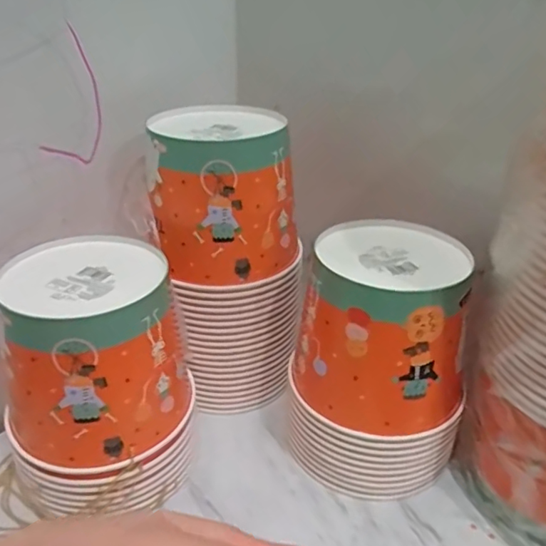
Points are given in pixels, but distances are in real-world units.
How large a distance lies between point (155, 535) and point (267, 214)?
12.93 inches

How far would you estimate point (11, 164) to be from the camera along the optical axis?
0.476m

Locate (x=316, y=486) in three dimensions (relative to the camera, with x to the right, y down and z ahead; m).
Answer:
(0.040, 0.196, 0.496)

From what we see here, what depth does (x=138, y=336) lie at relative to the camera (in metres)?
0.404

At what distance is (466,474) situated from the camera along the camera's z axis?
48.1 centimetres

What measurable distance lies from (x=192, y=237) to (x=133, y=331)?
116mm

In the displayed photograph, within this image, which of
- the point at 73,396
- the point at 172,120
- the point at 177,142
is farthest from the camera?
the point at 172,120

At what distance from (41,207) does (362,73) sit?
0.354 metres

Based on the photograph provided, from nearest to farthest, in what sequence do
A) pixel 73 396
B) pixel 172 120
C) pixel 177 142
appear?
pixel 73 396 < pixel 177 142 < pixel 172 120

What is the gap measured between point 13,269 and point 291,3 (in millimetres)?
394

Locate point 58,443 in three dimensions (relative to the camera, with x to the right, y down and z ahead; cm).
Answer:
(-16.5, 13.1, 41.6)

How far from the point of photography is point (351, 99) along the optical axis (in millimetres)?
587

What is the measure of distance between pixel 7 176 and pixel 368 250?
326 mm

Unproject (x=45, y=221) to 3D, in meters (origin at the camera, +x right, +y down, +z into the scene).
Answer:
(-0.220, -0.050, 0.521)

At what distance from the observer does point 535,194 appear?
0.355 m

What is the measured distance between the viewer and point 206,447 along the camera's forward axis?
0.547 metres

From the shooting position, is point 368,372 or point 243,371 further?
point 243,371

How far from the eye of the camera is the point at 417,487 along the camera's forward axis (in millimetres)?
491

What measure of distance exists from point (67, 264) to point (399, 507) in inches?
14.02

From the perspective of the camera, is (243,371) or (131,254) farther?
(243,371)

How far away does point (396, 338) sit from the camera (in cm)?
41.5

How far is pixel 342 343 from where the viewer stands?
43.2 centimetres

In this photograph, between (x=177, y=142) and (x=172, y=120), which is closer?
(x=177, y=142)
